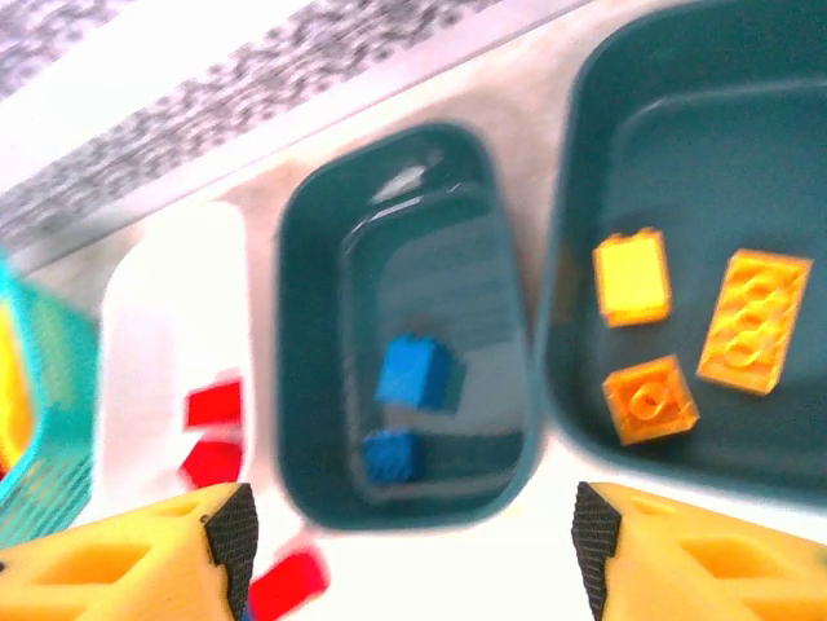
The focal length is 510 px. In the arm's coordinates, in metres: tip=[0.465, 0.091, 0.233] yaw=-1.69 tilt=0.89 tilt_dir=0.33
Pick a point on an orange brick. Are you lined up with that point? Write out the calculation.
Orange brick: at (650, 401)
Where the gripper would land, going straight down: (605, 492)
Gap right in the picture: about 0.031 m
Gap up in the picture: about 0.043 m
Picture right, in the arm's axes = (cos(yaw), sin(yaw)) = (cos(-1.69), sin(-1.69)) = (-0.119, -0.993)
Picture up, in the arm's axes = (-sin(yaw), cos(yaw)) = (0.993, -0.119)
Move = gap right * picture right + gap up * picture up = 0.031 * (-0.119, -0.993) + 0.043 * (0.993, -0.119) = (0.039, -0.036) m
Goal = tip + move = (0.465, 0.091) + (0.039, -0.036) = (0.504, 0.055) m
Distance to move = sqrt(0.039^2 + (-0.036)^2) = 0.053 m
Lined up (within 0.02 m)? 0.053 >= 0.02, so no
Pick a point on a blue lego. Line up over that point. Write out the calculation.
Blue lego: at (418, 362)
Where the gripper would land, going straight down: (605, 492)
Gap right in the picture: about -0.098 m
Gap up in the picture: about 0.078 m
Picture right, in the arm's axes = (cos(yaw), sin(yaw)) = (cos(-1.69), sin(-1.69)) = (-0.119, -0.993)
Picture up, in the arm's axes = (-sin(yaw), cos(yaw)) = (0.993, -0.119)
Move = gap right * picture right + gap up * picture up = -0.098 * (-0.119, -0.993) + 0.078 * (0.993, -0.119) = (0.089, 0.088) m
Goal = tip + move = (0.465, 0.091) + (0.089, 0.088) = (0.554, 0.179) m
Distance to move = sqrt(0.089^2 + 0.088^2) = 0.125 m
Lined up before the move (within 0.02 m)? 0.125 >= 0.02, so no
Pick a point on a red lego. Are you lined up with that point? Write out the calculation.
Red lego: at (216, 404)
Where the gripper would land, going straight down: (605, 492)
Gap right in the picture: about -0.284 m
Gap up in the picture: about 0.068 m
Picture right, in the arm's axes = (cos(yaw), sin(yaw)) = (cos(-1.69), sin(-1.69)) = (-0.119, -0.993)
Picture up, in the arm's axes = (-sin(yaw), cos(yaw)) = (0.993, -0.119)
Move = gap right * picture right + gap up * picture up = -0.284 * (-0.119, -0.993) + 0.068 * (0.993, -0.119) = (0.101, 0.274) m
Goal = tip + move = (0.465, 0.091) + (0.101, 0.274) = (0.566, 0.365) m
Distance to move = sqrt(0.101^2 + 0.274^2) = 0.292 m
Lined up (within 0.02 m)? 0.292 >= 0.02, so no
